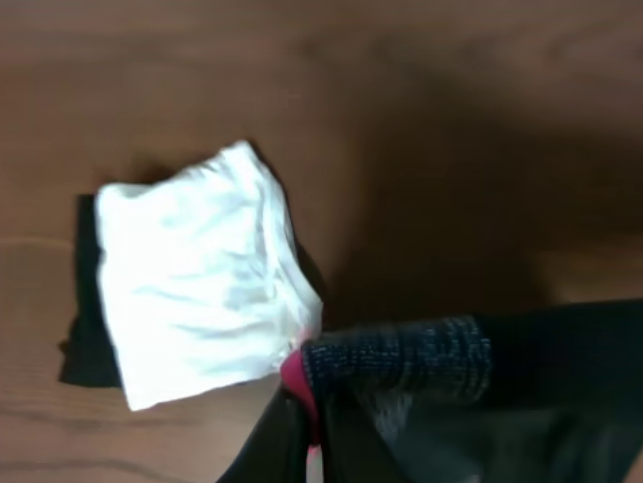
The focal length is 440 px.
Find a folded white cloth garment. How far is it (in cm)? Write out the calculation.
Location: (197, 275)
Opposite edges: (167, 180), (234, 384)
Span in pixels = sqrt((234 - 167)**2 + (384 - 180)**2) = 215 px
Physical span ~ 20.9 cm
Depth = focal length * physical span / span in pixels = 440 * 20.9 / 215 = 42.8 cm
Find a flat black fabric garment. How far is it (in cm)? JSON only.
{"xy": [82, 324], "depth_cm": 43.4}
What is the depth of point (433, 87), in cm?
50.7
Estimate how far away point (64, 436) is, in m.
0.477
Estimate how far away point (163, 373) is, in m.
0.392
